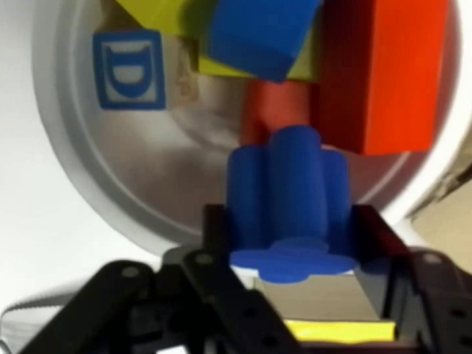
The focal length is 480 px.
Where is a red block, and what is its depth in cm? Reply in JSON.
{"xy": [404, 62], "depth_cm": 16.1}
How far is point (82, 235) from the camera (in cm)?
25.5
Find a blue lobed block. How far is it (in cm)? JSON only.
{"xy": [295, 194], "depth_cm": 14.9}
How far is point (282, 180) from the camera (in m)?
0.15
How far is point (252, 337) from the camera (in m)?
0.09
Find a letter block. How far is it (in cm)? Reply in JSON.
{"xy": [129, 70], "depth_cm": 16.9}
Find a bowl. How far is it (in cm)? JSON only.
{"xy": [72, 161], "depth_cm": 17.7}
